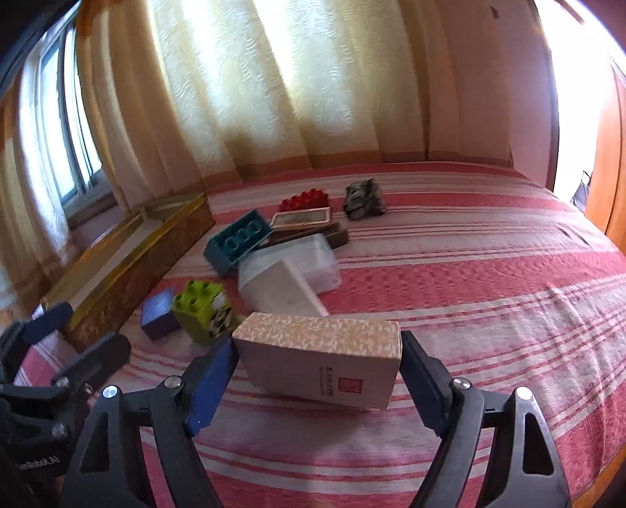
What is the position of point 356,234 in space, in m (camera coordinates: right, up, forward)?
(0.043, 0.038, 0.257)

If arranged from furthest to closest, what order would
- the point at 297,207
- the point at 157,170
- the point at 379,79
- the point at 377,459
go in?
1. the point at 157,170
2. the point at 379,79
3. the point at 297,207
4. the point at 377,459

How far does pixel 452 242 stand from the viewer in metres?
0.221

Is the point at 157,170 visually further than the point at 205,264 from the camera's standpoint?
Yes

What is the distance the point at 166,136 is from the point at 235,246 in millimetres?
438

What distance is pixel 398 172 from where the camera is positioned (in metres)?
0.420

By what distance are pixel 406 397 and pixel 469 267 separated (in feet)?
0.449

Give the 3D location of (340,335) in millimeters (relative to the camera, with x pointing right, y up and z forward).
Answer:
(11, -29, 102)

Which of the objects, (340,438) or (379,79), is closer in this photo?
(340,438)

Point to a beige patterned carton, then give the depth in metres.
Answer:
(321, 359), 0.096 metres

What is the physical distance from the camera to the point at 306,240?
0.694ft

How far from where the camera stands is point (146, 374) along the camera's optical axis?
5.62 inches

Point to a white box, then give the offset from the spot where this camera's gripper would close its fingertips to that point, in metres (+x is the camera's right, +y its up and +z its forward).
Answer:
(279, 291), offset (-0.024, 0.023, 0.019)

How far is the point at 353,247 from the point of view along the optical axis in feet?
0.781

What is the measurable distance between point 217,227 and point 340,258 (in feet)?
0.683

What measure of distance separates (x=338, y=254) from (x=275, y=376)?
0.146m

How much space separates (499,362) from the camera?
11.3cm

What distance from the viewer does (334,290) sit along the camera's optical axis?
7.61 inches

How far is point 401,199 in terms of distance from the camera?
1.042 feet

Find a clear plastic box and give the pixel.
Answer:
(309, 257)
